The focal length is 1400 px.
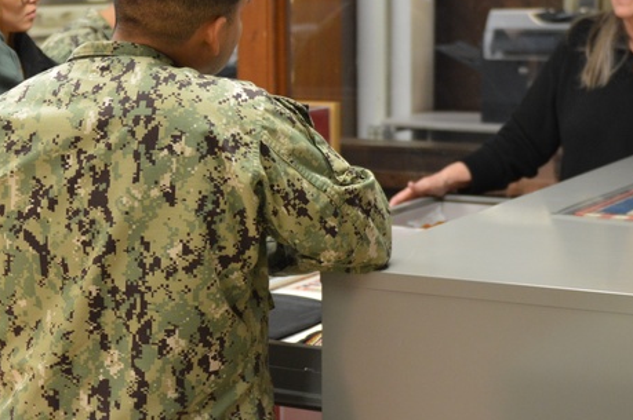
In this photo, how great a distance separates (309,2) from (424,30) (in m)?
0.36

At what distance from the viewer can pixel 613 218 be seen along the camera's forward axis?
209 cm

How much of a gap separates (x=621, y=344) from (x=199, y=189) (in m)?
0.51

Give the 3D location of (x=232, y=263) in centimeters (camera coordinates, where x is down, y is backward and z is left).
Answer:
(6, -168, 10)

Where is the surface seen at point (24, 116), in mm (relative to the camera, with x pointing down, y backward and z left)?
(-113, -1673, 354)

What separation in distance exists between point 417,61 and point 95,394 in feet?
8.39

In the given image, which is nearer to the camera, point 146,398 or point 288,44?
point 146,398

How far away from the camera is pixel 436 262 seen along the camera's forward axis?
177 centimetres

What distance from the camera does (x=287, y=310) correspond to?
7.20 ft

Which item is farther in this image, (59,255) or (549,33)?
(549,33)

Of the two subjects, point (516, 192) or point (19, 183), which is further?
point (516, 192)

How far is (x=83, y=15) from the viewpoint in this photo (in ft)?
14.4

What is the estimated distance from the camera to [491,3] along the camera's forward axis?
395 cm

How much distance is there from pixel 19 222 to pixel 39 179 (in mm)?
61

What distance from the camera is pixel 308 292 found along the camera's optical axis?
241 cm

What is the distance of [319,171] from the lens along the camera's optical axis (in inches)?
66.1

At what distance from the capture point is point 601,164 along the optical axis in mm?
3245

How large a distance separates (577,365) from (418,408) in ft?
0.72

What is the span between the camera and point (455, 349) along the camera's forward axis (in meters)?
1.70

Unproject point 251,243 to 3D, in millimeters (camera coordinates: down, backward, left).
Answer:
(40, -1678, 78)

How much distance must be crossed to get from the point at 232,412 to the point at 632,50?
6.15 feet
